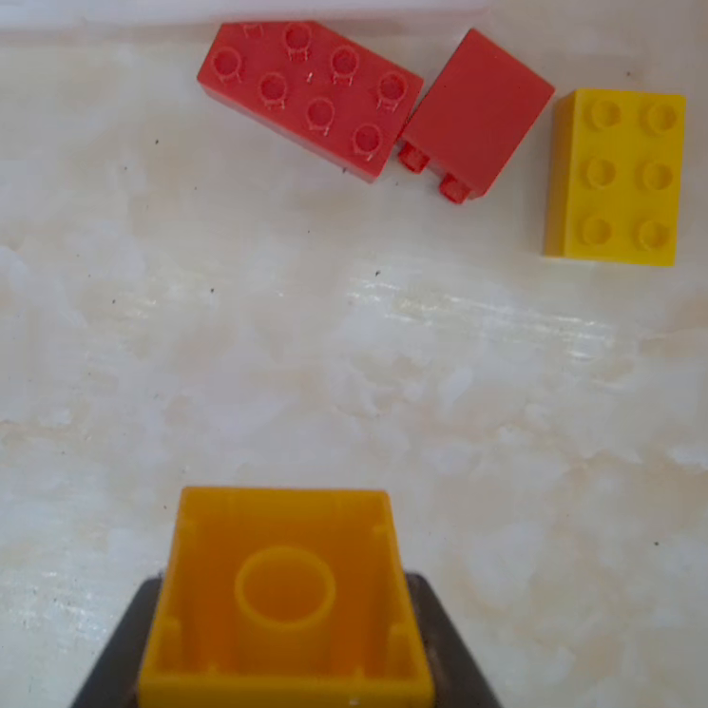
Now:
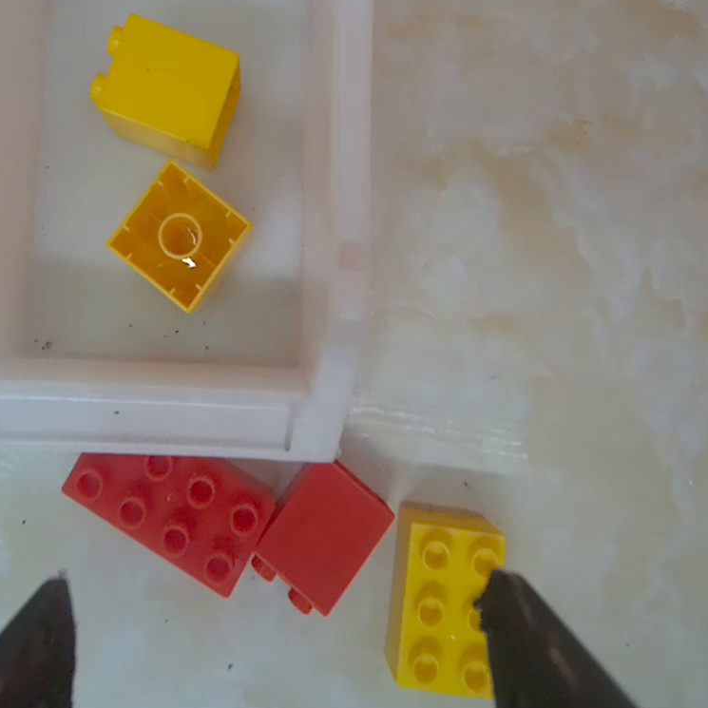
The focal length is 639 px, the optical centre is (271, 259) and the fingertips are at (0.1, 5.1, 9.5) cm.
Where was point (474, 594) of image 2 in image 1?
[650, 153]
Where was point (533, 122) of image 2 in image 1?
out of view
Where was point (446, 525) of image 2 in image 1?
[614, 89]
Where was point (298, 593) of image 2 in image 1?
[452, 177]
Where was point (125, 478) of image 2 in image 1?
[264, 54]
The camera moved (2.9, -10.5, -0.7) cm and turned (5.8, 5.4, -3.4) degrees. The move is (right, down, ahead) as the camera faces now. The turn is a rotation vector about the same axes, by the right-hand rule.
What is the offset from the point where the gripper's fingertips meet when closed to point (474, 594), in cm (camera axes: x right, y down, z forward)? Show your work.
Same point in image 1: (650, 153)
Lens distortion: small, but non-square pixels can throw off triangulation
Depth ≈ 21.0 cm
Right of the camera ≈ 6.7 cm
Down from the camera ≈ 10.3 cm
Offset = (right, down, depth) - fingertips = (6.7, 10.3, 21.0) - (0.1, 5.1, 9.5) = (6.6, 5.2, 11.5) cm
Between the fingers? no
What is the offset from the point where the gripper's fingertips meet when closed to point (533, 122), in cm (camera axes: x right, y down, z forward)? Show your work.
Same point in image 1: out of view, so can't triangulate
Depth ≈ 24.7 cm
Right of the camera ≈ 10.1 cm
Down from the camera ≈ -4.9 cm
Offset = (right, down, depth) - fingertips = (10.1, -4.9, 24.7) - (0.1, 5.1, 9.5) = (10.0, -10.0, 15.2) cm
Between the fingers? no
